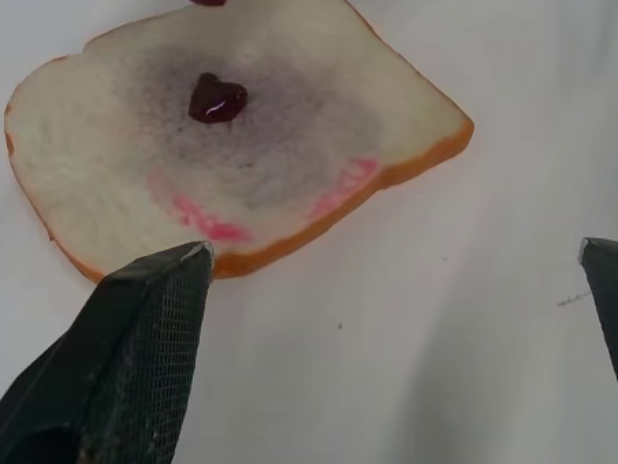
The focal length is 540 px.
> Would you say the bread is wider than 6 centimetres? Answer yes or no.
yes
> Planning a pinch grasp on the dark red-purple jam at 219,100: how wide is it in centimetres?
approx. 1.7 centimetres
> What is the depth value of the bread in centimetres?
approx. 15.8 centimetres
